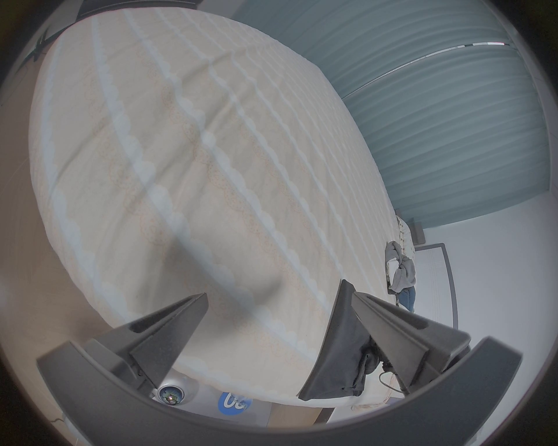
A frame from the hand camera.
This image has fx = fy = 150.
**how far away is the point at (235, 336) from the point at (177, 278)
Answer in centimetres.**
7.4

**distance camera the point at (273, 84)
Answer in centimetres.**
25.2

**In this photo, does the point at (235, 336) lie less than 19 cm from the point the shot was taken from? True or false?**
true

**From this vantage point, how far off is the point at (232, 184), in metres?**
0.149

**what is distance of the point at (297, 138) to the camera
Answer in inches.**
10.1

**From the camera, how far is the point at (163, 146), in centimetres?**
10.6

